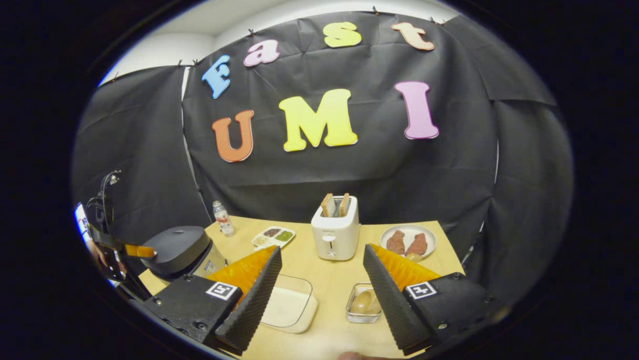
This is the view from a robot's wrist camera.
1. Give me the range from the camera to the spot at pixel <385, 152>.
720 mm
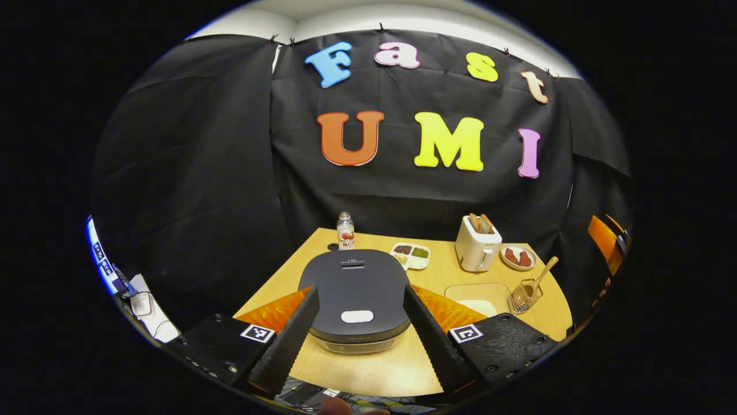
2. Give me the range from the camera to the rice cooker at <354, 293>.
278 mm
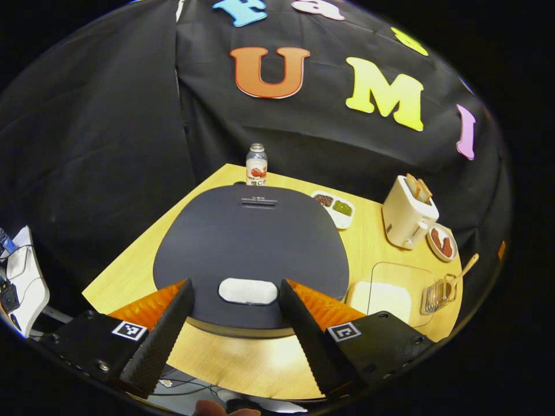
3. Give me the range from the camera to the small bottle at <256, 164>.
483 mm
